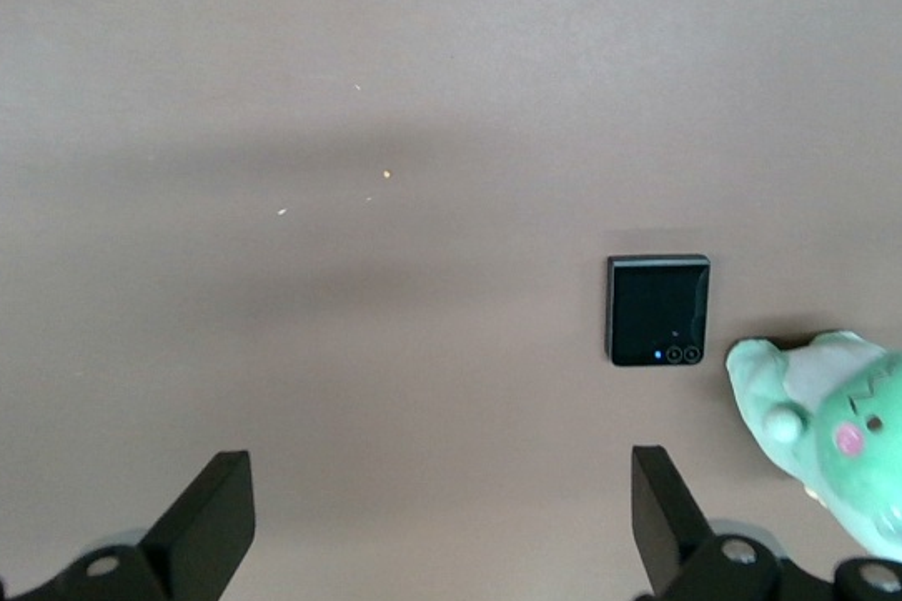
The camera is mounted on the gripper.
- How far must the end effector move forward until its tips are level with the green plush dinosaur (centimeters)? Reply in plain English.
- The axial distance from the jaws to the green plush dinosaur is 16.0 centimetres.
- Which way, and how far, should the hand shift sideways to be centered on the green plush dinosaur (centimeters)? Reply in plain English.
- To line the gripper up with the green plush dinosaur, it needs to move 22.8 centimetres to the right.
